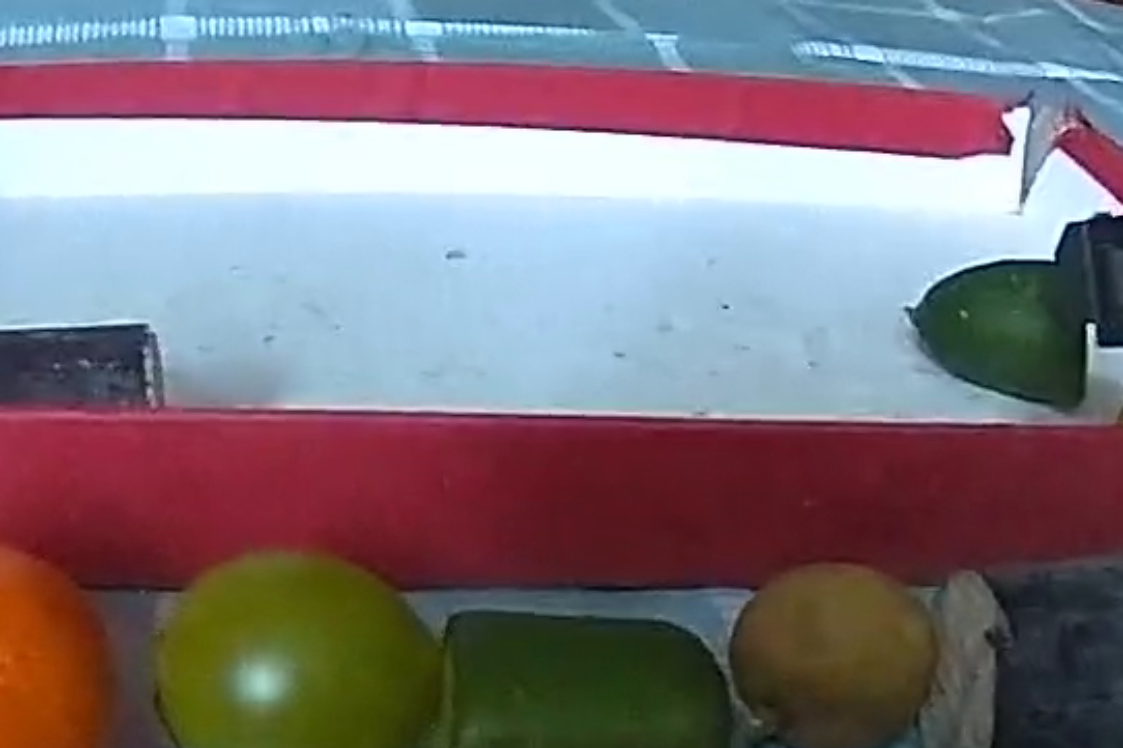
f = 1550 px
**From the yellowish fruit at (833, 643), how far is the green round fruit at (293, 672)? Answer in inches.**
Straight line: 2.9 in.

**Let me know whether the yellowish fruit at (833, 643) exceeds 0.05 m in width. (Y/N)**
N

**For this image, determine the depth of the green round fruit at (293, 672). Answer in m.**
The green round fruit at (293, 672) sits about 0.188 m away.

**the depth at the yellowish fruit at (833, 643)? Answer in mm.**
That's 207 mm.

